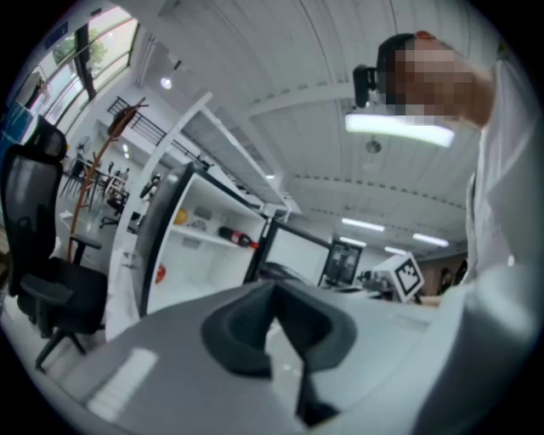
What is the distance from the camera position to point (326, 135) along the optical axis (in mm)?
1703

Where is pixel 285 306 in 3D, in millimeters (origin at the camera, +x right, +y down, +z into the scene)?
(10, 72, 91)

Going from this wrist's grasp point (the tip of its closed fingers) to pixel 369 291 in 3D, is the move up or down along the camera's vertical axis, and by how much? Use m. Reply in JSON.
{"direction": "down", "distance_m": 0.080}

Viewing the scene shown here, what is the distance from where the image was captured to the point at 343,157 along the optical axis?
1.963 meters

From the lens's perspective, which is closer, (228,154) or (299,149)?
(228,154)

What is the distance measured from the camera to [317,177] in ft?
9.364

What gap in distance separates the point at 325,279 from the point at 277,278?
6.475 m

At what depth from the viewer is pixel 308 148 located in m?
2.120

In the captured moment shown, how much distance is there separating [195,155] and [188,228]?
7061 millimetres

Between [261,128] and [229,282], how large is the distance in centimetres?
227.7

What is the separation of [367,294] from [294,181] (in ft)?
10.526

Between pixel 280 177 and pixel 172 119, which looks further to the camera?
pixel 172 119

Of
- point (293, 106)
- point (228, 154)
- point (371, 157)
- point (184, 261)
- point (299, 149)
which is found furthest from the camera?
point (299, 149)

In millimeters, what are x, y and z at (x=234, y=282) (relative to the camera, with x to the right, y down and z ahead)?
(-183, 307, 549)

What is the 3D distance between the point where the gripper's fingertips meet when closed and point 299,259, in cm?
55.4

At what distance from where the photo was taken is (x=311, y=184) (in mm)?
2949

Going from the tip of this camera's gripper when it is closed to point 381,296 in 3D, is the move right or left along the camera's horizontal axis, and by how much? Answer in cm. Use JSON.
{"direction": "right", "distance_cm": 16.7}

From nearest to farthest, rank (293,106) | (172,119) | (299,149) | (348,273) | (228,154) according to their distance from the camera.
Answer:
(228,154) → (293,106) → (299,149) → (172,119) → (348,273)

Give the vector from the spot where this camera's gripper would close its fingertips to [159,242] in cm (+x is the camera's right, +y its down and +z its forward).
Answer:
(-28.6, 0.8, 13.9)

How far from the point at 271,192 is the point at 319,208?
3074mm

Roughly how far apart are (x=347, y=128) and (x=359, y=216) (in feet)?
11.144

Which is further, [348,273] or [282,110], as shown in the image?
[348,273]

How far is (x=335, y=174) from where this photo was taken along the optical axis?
2.484 metres

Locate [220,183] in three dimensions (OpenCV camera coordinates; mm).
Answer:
(-160, -102, 367)

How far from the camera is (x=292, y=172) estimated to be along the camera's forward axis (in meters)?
3.060

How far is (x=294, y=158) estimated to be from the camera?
2.531 m

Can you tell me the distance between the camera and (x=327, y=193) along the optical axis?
3.292 m
